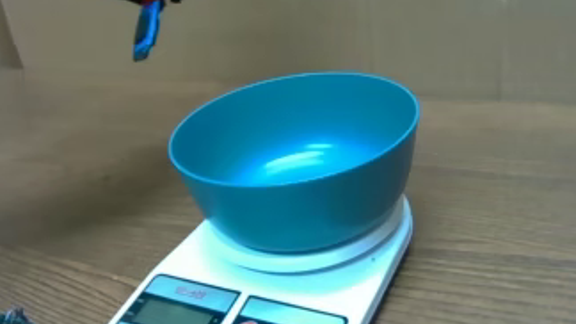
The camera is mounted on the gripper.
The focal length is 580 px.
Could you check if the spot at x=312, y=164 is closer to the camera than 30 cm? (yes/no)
No

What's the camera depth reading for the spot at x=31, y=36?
98.0 cm

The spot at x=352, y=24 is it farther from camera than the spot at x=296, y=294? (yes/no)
Yes

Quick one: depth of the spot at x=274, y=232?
34.5 cm

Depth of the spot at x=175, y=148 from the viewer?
38.7 cm

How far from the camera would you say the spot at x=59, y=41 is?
94.8 cm

